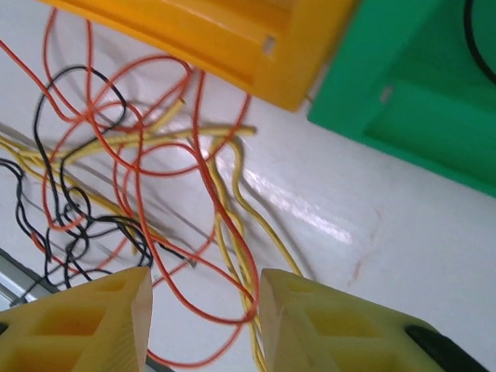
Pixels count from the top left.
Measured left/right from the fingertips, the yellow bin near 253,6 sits 13 mm right.
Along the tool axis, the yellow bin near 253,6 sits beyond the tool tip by 39 mm.
